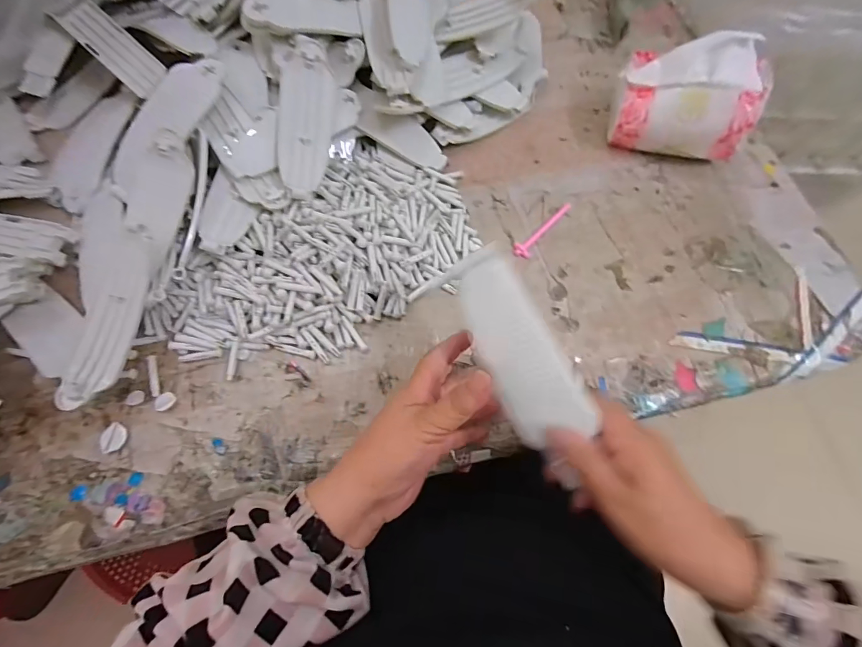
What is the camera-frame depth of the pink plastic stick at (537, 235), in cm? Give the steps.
Edge pixels: (512, 252), (571, 206)
Actual size across the view ≈ 7.8 cm
Size in pixels = √((571 − 512)² + (252 − 206)²) = 75 px
Focal length ≈ 400 px
Depth = focal length × actual size / size in pixels = 400 × 7.8 / 75 = 41.6 cm
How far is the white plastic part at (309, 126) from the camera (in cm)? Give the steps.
Edge pixels: (302, 35), (307, 195)
Actual size across the view ≈ 15.6 cm
Size in pixels = √((307 − 302)² + (195 − 35)²) = 160 px
Depth = focal length × actual size / size in pixels = 400 × 15.6 / 160 = 39.0 cm
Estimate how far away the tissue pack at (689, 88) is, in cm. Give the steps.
Edge pixels: (614, 96), (769, 95)
Actual size across the view ≈ 16.7 cm
Size in pixels = √((769 − 614)² + (96 − 95)²) = 155 px
Depth = focal length × actual size / size in pixels = 400 × 16.7 / 155 = 43.1 cm
